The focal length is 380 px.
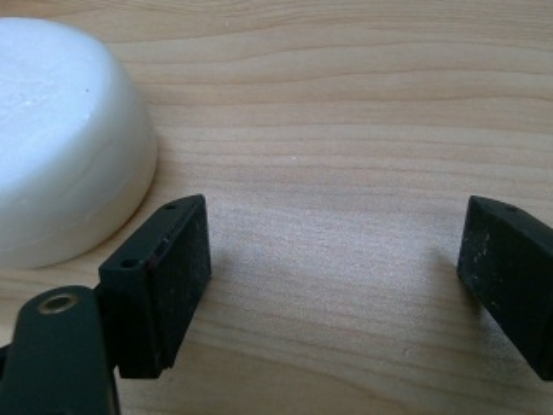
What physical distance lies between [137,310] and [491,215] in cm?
7.1

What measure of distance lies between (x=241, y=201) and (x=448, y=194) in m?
0.064

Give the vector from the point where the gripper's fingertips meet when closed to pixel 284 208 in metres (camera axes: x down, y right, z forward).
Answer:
(-0.006, -0.014, 0.003)

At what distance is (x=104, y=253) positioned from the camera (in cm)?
11.0

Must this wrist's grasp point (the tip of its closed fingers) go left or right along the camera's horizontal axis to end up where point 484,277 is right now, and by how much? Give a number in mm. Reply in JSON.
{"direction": "right", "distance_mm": 28}

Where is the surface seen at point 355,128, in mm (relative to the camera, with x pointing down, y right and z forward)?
(-27, 27, 127)

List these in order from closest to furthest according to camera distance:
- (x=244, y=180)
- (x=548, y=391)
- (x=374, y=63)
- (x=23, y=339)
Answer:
1. (x=23, y=339)
2. (x=548, y=391)
3. (x=244, y=180)
4. (x=374, y=63)

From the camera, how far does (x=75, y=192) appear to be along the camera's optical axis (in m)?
0.089

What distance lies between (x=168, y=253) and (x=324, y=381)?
51mm

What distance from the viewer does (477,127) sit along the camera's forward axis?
125 mm

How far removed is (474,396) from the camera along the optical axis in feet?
0.284

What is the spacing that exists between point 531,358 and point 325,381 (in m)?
0.046

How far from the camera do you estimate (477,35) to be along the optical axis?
0.147 metres

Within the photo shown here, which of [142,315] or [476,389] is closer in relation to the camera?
[142,315]

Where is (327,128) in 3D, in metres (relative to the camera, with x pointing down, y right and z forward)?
(-0.027, 0.018, 0.128)

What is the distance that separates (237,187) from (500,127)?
92 mm

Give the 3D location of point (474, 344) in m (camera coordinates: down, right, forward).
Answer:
(0.035, 0.051, 0.092)

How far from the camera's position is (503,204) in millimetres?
81

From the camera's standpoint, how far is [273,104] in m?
0.134

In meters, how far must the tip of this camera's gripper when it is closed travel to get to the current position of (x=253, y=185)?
0.028

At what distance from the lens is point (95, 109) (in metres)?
0.090

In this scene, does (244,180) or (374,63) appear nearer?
(244,180)

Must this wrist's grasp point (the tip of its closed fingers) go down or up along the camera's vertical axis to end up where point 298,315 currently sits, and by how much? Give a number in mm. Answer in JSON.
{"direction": "down", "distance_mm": 22}

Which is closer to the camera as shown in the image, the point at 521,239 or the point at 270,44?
the point at 521,239

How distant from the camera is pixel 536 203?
11.0cm

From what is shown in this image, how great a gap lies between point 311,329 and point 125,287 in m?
0.051

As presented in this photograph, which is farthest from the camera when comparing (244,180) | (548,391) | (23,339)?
(244,180)
